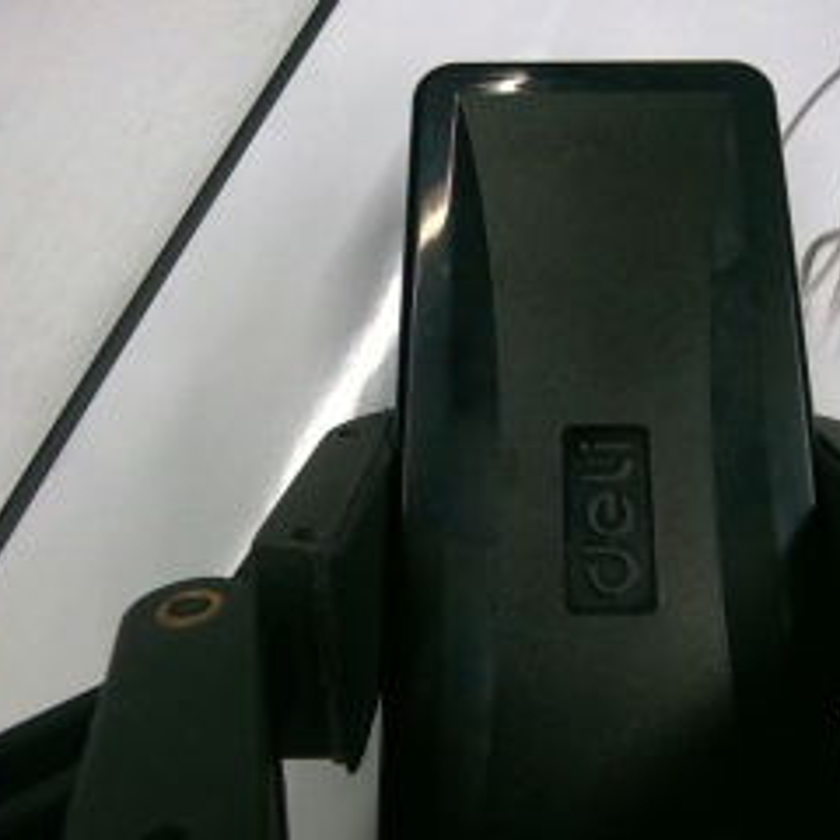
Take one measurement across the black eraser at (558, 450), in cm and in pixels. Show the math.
True size ≈ 4.2 cm
Opposite edges: (404, 452), (806, 448)
Size in pixels = √((806 − 404)² + (452 − 448)²) = 402 px
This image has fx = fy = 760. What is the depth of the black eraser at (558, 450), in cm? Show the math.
Distance from the camera = focal length × true size / size in pixels = 760 × 4.2 / 402 = 7.9 cm
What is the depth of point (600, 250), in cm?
8.6
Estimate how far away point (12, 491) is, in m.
0.12
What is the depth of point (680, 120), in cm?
9.0
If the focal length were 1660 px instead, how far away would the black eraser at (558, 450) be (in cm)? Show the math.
Distance from the camera = focal length × true size / size in pixels = 1660 × 4.2 / 402 = 17.3 cm
